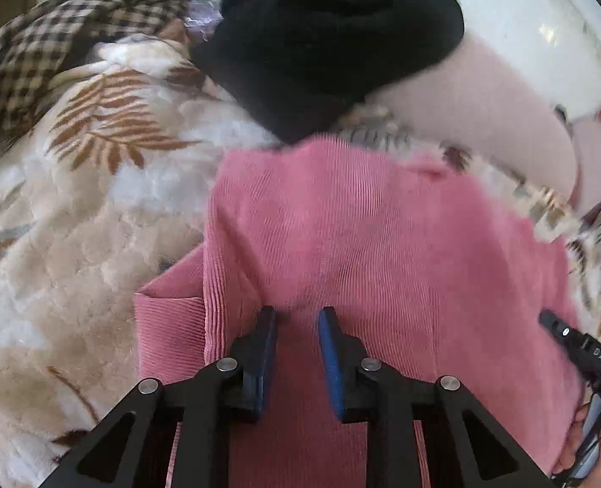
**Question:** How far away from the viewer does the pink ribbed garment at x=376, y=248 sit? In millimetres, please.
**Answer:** Looking through the camera, the pink ribbed garment at x=376, y=248 is about 153 millimetres away.

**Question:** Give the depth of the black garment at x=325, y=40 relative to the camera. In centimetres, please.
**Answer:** The black garment at x=325, y=40 appears at a camera distance of 23.5 centimetres.

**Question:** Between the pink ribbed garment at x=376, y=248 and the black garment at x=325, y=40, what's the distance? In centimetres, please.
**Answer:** The distance of the pink ribbed garment at x=376, y=248 from the black garment at x=325, y=40 is about 25.1 centimetres.

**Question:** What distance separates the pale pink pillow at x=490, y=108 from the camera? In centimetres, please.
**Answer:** The pale pink pillow at x=490, y=108 is at a depth of 27.6 centimetres.

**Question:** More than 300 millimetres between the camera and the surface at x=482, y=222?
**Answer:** no

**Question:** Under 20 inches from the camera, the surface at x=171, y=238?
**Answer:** yes

